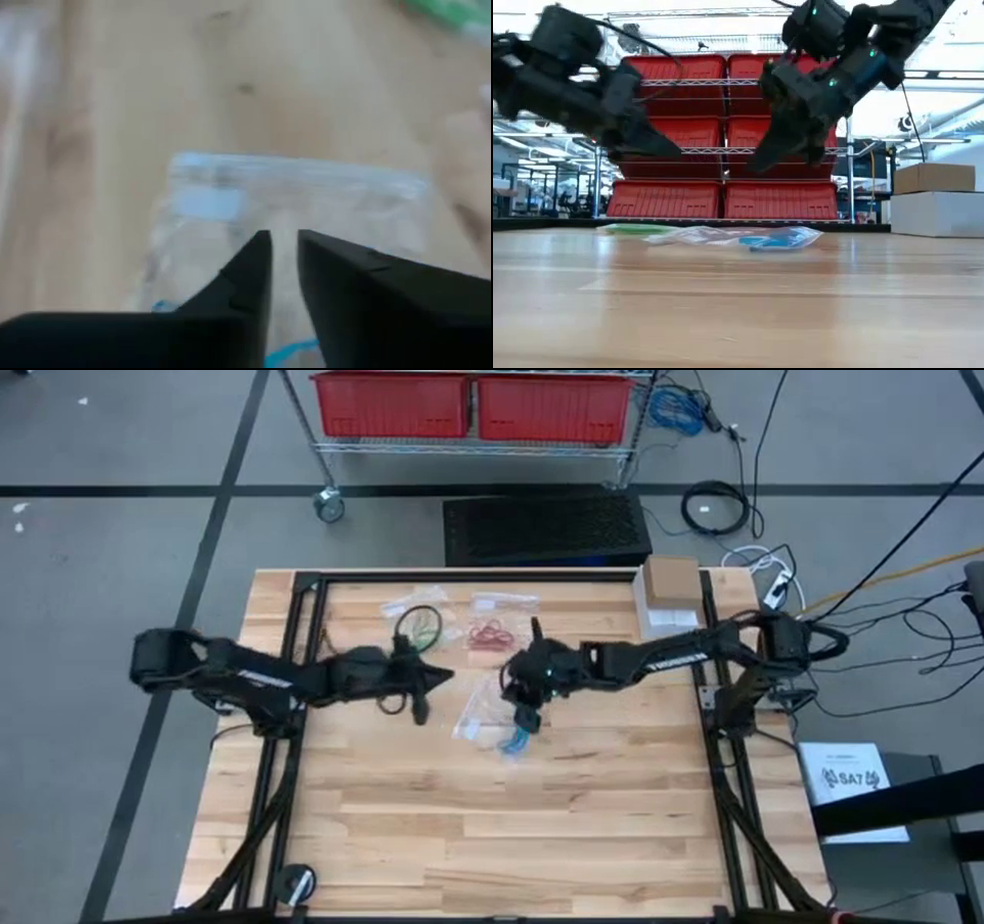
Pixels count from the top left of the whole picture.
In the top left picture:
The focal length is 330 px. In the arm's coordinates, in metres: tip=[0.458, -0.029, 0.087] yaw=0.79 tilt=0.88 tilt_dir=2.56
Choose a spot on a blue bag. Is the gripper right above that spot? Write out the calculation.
Blue bag: pixel (289, 204)
Spot straight below the gripper: (305, 293)
Offset right in the picture ≈ -0.005 m
Offset up in the picture ≈ 0.054 m
Picture right, in the arm's axes = (cos(yaw), sin(yaw)) = (cos(0.79), sin(0.79)) = (0.704, 0.710)
Picture up, in the arm's axes = (-sin(yaw), cos(yaw)) = (-0.710, 0.704)
Move = offset right × picture right + offset up × picture up = -0.005 × (0.704, 0.710) + 0.054 × (-0.710, 0.704) = (-0.042, 0.034) m
New position = tip + move = (0.458, -0.029) + (-0.042, 0.034) = (0.416, 0.005) m
Distance to move = √((-0.042)² + 0.034²) = 0.054 m
Lined up (within 0.02 m)? 0.054 ≥ 0.02, so no
